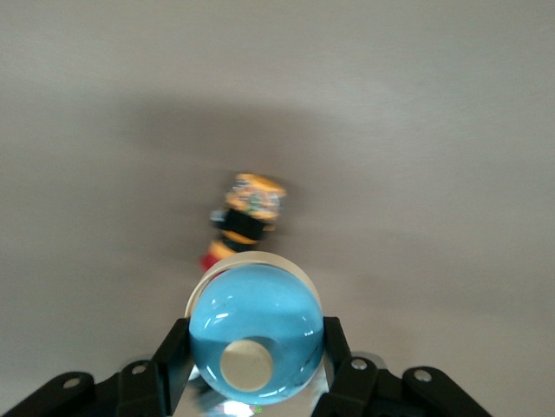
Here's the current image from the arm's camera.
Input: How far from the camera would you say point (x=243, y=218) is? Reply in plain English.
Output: Looking through the camera, point (x=243, y=218) is about 23.3 cm away.
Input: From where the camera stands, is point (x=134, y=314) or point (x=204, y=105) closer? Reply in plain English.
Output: Of point (x=134, y=314) and point (x=204, y=105), the camera is closer to point (x=204, y=105).
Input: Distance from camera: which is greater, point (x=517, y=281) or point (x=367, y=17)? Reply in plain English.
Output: Comparing how far point (x=517, y=281) and point (x=367, y=17) are from the camera, the farther is point (x=517, y=281).
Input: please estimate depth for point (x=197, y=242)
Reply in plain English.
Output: Point (x=197, y=242) is at a depth of 26.7 cm.
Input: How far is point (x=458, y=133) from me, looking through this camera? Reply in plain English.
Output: The distance from the camera to point (x=458, y=133) comes out to 23.4 cm.
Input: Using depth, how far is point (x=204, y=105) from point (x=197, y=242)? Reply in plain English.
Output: In the real scene, point (x=204, y=105) and point (x=197, y=242) are separated by 10.5 cm, point to point.
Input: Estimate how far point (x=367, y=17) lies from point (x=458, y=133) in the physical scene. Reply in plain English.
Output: The distance separating point (x=458, y=133) and point (x=367, y=17) is roughly 10.0 cm.
